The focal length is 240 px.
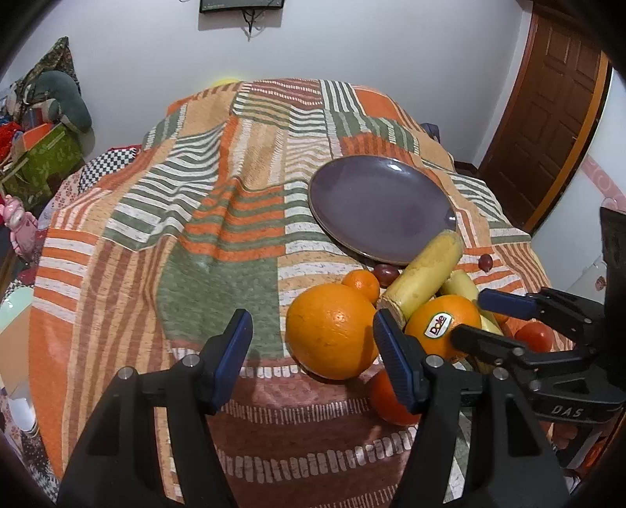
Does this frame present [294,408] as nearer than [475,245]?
Yes

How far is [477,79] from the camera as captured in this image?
3.758 feet

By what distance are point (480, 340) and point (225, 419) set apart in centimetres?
15.8

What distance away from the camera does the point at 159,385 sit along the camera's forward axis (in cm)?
6.2

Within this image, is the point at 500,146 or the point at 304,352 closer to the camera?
the point at 304,352

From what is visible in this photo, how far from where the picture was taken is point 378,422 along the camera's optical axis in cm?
13.1

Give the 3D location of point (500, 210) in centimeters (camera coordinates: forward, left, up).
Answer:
(39.0, -39.3, 8.7)

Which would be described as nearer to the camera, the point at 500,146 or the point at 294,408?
the point at 294,408

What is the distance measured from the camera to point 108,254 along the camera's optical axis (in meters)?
0.184

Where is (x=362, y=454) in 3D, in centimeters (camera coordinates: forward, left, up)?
(11.3, -3.2, -13.3)

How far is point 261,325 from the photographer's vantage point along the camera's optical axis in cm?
18.3

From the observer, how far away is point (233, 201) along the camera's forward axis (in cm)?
26.8

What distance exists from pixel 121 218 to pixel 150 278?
0.333 feet

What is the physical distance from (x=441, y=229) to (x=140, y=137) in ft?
5.001

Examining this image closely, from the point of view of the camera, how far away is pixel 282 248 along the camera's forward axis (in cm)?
23.6

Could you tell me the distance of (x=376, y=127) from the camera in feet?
1.450

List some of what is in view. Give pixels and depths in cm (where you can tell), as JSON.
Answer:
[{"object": "green bag", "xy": [39, 160]}, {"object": "stickered orange", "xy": [442, 324], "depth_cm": 13.8}, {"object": "quilt", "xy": [218, 241], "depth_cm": 23.0}, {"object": "purple plate", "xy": [382, 208], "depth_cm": 29.8}, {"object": "wooden door", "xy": [547, 108]}, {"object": "large orange", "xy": [330, 331], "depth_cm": 13.2}]

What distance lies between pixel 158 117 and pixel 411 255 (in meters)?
1.428
